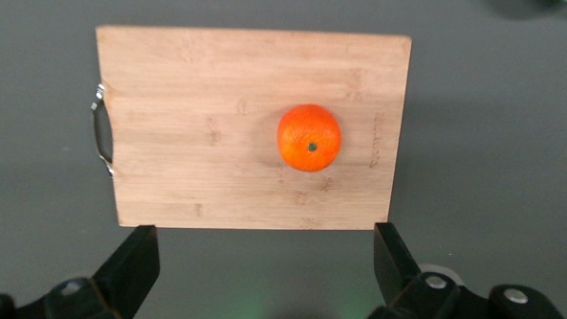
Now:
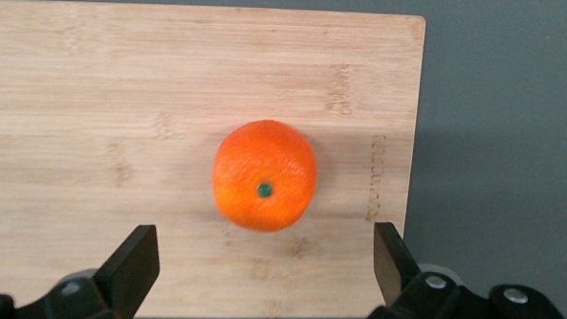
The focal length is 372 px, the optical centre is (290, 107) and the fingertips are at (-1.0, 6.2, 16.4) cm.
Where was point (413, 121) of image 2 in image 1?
[401, 104]
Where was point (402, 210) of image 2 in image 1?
[393, 160]
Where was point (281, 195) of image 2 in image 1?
[321, 149]
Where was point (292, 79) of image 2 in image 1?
[325, 78]
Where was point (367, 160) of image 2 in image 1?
[371, 129]
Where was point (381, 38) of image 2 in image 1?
[383, 52]
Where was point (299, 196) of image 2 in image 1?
[332, 151]
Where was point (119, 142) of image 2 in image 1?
[214, 117]
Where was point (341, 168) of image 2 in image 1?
[355, 133]
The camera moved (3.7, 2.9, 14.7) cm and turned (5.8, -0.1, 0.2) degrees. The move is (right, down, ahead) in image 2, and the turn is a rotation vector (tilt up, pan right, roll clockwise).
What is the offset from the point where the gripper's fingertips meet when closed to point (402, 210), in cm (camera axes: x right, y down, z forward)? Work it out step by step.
Match in image 1: (393, 160)
Lens distortion: small, but the parallax is too slight for a reliable depth
Depth by eye ≈ 28.4 cm
Right of the camera = (x - centre x) · depth / focal length = (402 - 290) · 28.4 / 372 = 8.6 cm
Down from the camera = (y - centre y) · depth / focal length = (210 - 107) · 28.4 / 372 = 7.9 cm
From the fingertips = (right, down, depth) - fingertips = (8.6, 7.9, 28.4) - (-1.0, 6.2, 16.4) = (9.6, 1.7, 12.0) cm
Would closing now pinch that exact spot? no
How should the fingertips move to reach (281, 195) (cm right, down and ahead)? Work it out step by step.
Match in image 1: (321, 149)
Lens distortion: small
Without the rotation = (321, 149) rotated by (-5.8, 0.1, -0.2) degrees = (322, 188)
Parallax in x = 322 - 281 = 41 px
Pixels from centre = 322 - 290 = 32 px
Depth = (focal length · move right - pixels from centre · move ahead) / parallax = (372 · 3.7 - 32 · 14.7) / 41 = (1376.4 - 470.4) / 41 = 906 / 41 = 22.1 cm
Right of the camera = (x - centre x) · depth / focal length = (281 - 290) · 22.1 / 372 = -0.5 cm
Down from the camera = (y - centre y) · depth / focal length = (195 - 107) · 22.1 / 372 = 5.2 cm
From the fingertips = (right, down, depth) - fingertips = (-0.5, 5.2, 22.1) - (-1.0, 6.2, 16.4) = (0.5, -1.0, 5.7) cm
Would closing now pinch that exact spot? no
